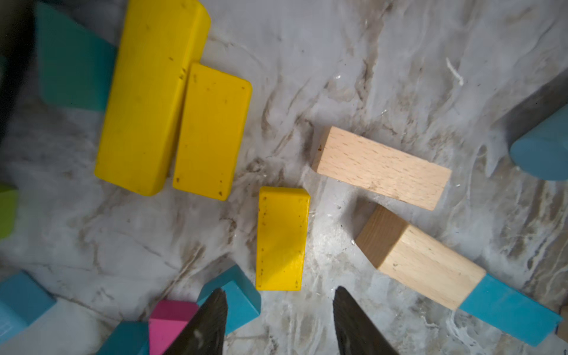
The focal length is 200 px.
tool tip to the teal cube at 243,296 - 37 mm
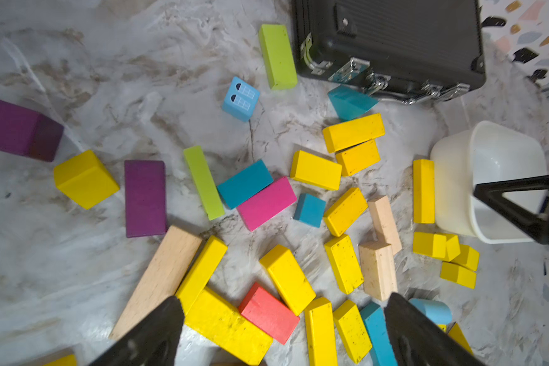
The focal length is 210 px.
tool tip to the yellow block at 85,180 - 172 mm
